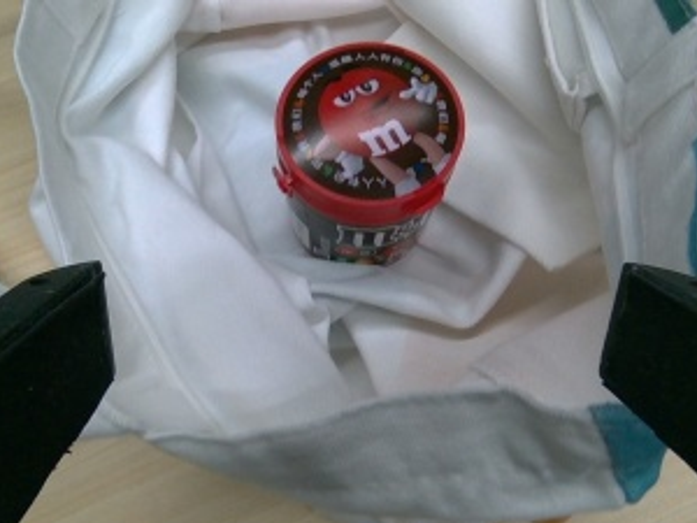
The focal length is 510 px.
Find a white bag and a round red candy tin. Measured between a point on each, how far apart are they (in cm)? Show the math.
White bag: pixel (249, 342), depth ≈ 16.6 cm
Round red candy tin: pixel (370, 117), depth ≈ 16.7 cm
Offset in the image plane ≈ 8.4 cm
Depth offset = 16.7 − 16.6 = 0.1 cm
Straight-line distance = √(offset in the image plane² + depth offset²) = √(8.4² + 0.1²) = 8.4 cm
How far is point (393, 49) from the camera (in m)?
0.18
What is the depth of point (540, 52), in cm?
21.8
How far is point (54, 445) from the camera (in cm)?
7.6
